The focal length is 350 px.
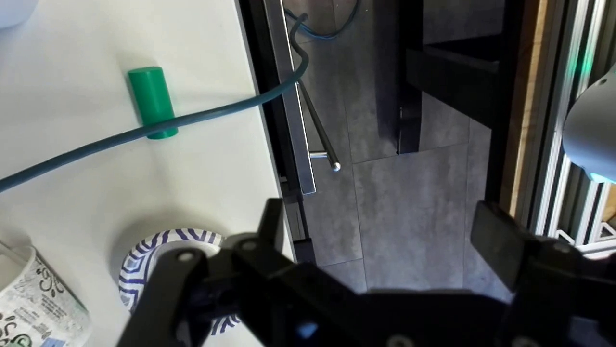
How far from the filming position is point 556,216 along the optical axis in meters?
0.558

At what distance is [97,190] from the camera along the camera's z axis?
0.368 meters

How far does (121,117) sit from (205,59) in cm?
9.9

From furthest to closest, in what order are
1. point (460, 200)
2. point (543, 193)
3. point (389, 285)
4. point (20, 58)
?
point (389, 285)
point (460, 200)
point (543, 193)
point (20, 58)

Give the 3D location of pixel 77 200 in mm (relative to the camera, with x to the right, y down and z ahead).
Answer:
(-245, 27, 370)

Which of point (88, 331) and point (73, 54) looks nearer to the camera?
point (73, 54)

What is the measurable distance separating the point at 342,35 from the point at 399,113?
0.334 meters

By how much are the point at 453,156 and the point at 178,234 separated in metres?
1.305

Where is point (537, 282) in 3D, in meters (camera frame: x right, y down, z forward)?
(0.058, 0.028, 0.091)

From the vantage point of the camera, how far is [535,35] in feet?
1.543

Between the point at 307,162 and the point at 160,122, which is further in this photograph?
the point at 307,162

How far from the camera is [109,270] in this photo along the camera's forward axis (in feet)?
1.354

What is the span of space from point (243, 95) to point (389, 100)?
41.01 inches

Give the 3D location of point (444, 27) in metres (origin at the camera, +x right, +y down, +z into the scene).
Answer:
(0.433, -0.480, 1.147)

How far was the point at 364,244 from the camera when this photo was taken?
157.9cm

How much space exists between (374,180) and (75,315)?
1181 millimetres

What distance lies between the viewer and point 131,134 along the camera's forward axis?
0.303m

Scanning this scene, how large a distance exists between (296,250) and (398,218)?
1.058 meters

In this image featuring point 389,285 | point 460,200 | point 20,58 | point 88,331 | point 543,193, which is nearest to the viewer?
point 20,58

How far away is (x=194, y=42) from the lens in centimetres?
32.0

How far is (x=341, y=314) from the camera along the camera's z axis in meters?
0.078

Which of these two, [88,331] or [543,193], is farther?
[543,193]

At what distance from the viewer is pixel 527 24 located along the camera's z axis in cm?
48.2
